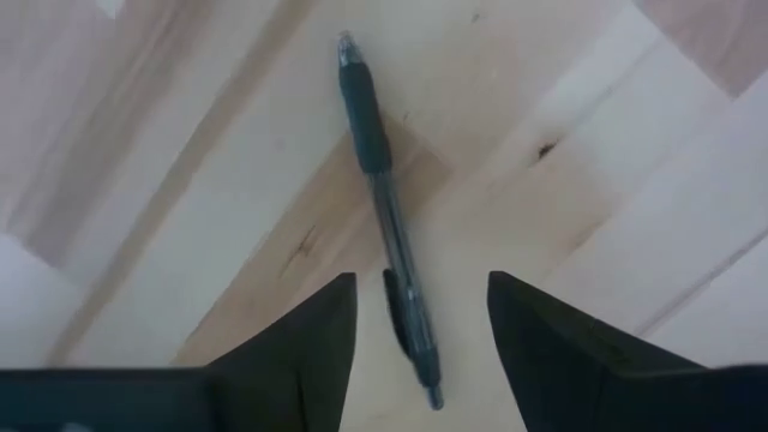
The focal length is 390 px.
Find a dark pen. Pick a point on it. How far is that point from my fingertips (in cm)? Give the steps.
Where the fingertips would meet: pixel (422, 285), depth ≈ 10.9 cm
Dark pen: pixel (387, 216), depth ≈ 14.1 cm
Ahead = object depth - fingertip depth = 14.1 - 10.9 = 3.2 cm
Right of the fingertips ≈ -1.0 cm
Down from the fingertips ≈ -1.9 cm
Straight-line distance = sqrt(ahead^2 + right^2 + down^2) = sqrt(3.2^2 + (-1.0)^2 + (-1.9)^2) = 3.9 cm
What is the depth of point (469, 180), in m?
0.137
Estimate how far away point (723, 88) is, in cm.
12.3
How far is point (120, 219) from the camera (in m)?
0.152
